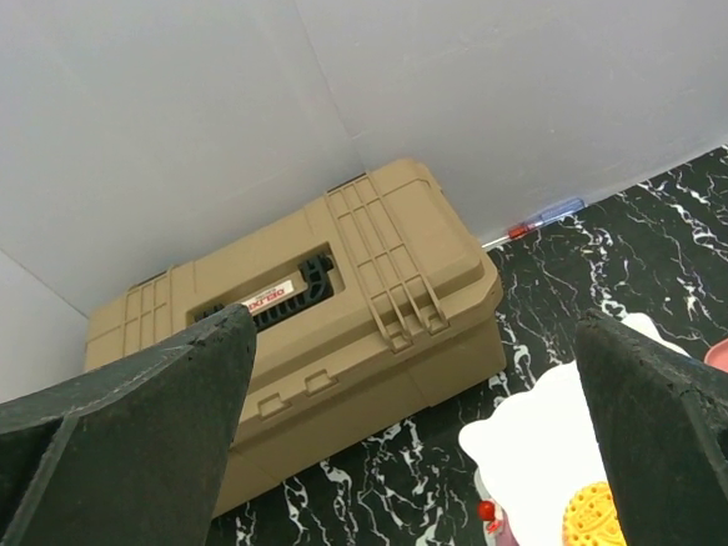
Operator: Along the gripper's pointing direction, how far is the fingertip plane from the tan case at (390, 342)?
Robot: 0.171 m
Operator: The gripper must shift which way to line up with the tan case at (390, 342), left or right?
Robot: left
